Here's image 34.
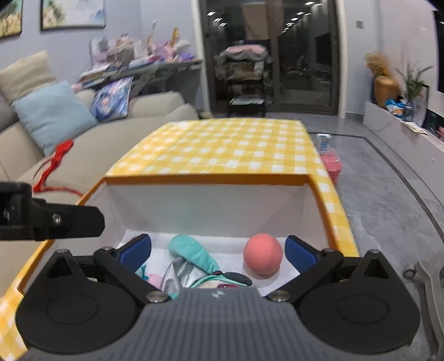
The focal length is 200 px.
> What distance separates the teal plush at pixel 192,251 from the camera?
I'd estimate 24.5 cm.
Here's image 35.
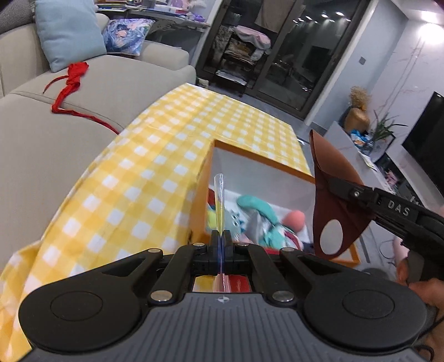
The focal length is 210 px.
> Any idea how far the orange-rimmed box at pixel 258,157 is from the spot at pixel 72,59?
I get 92.9 cm.
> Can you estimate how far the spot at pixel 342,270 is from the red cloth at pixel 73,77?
Around 87.2 cm.
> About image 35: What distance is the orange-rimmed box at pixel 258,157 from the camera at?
The orange-rimmed box at pixel 258,157 sits about 40.1 cm away.
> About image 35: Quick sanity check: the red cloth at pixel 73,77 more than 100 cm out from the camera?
no
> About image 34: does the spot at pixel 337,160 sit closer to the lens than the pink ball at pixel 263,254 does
no
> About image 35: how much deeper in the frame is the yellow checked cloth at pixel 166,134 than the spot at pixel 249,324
48.9 cm more distance.
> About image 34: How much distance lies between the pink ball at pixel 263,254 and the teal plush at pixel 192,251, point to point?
I'd say 8.6 cm.
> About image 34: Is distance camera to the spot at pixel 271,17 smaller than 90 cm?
no
